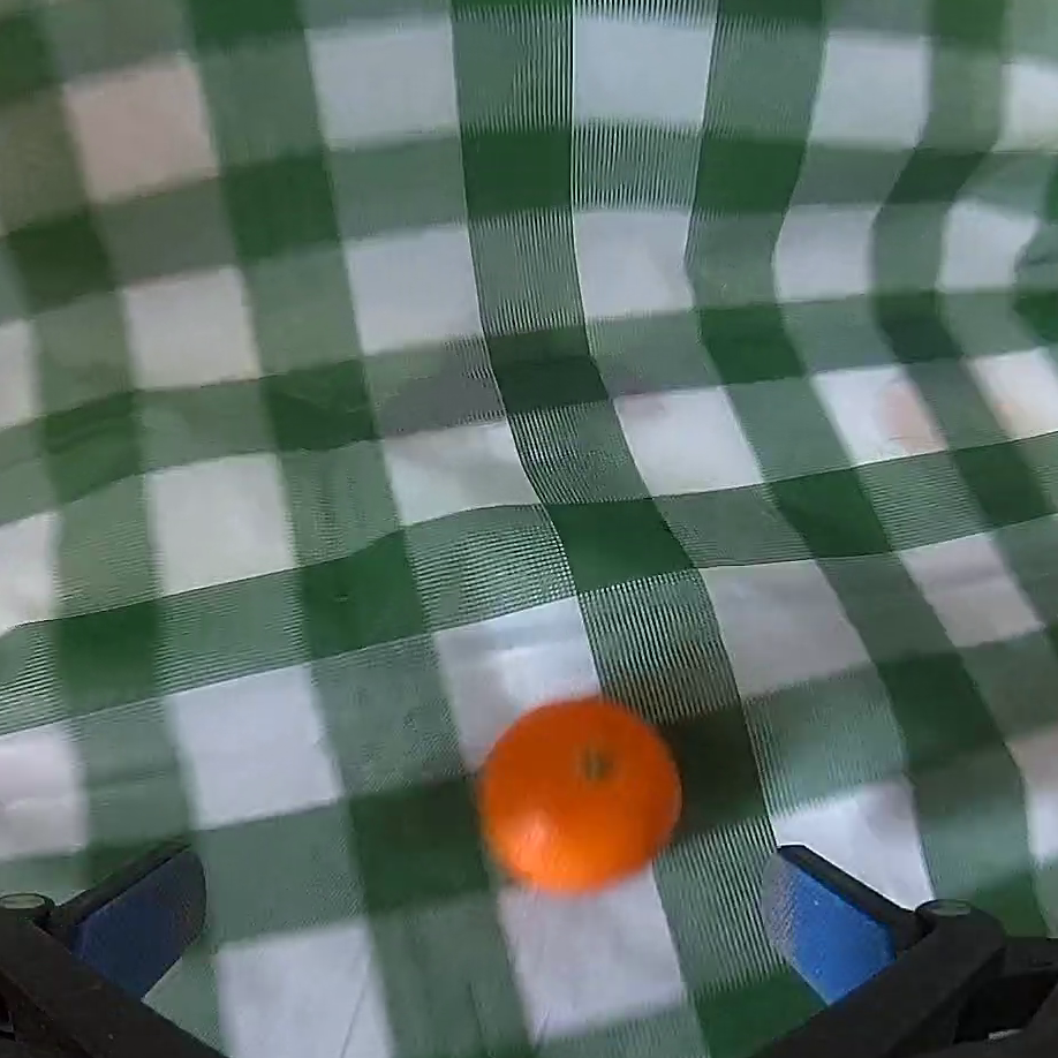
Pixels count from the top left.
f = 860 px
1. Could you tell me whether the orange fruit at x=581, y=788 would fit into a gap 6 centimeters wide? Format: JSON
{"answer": true}
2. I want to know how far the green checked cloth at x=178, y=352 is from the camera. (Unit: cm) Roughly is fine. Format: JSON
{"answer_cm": 22}
